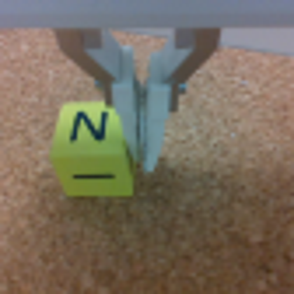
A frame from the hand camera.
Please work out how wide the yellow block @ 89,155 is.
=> 1.2 inches.
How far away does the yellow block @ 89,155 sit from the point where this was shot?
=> 6.1 inches.
